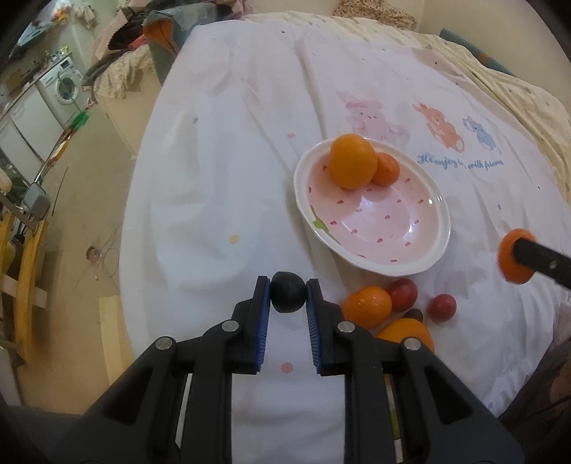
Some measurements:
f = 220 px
> How far away from the viewer does the surface at 205,296 sit in cm?
17.0
> How far away from the viewer does the surface at 366,116 sit in cm?
32.7
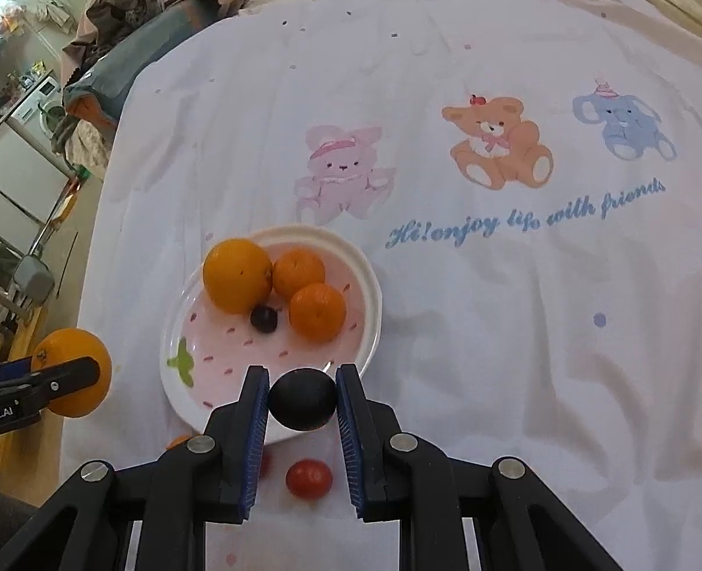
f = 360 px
> How far away from the viewer does the surface at 302,182 sit in cm?
36.9
> How far away from the viewer does the surface at 33,83 sit in cm?
159.4
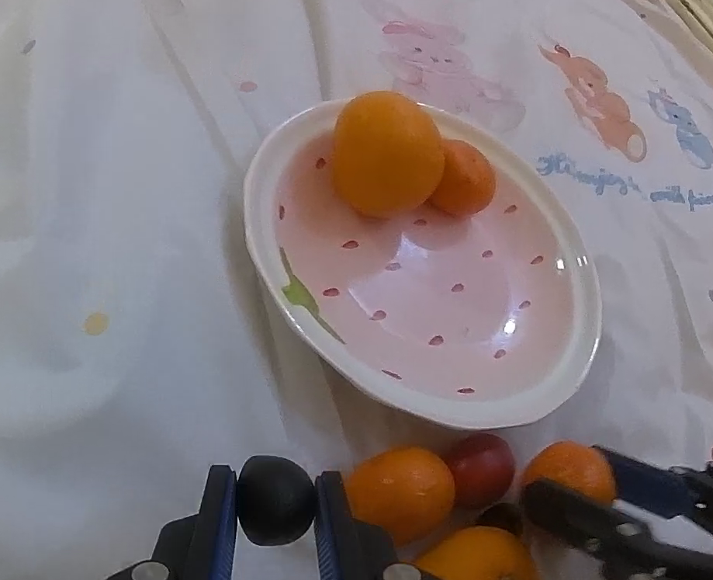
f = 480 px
> How far away from the viewer does the surface at 396,276 sit in cm?
24.3
> How far away from the viewer does the surface at 264,429 sit in cm?
17.7
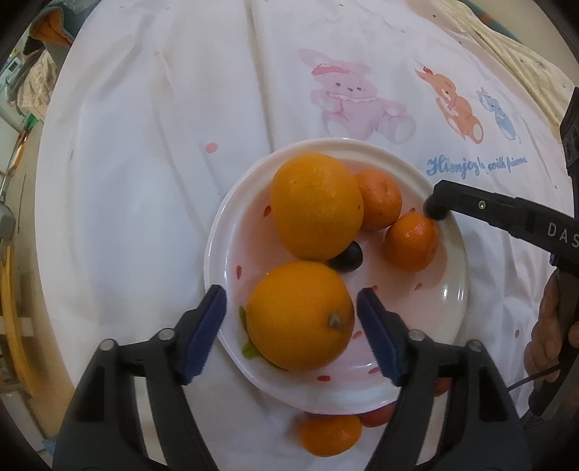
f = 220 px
> How far away from the viewer does the surface at 302,109 sit in cm?
18.1
> How far away from the viewer does the surface at 148,217 sit in cm?
13.7
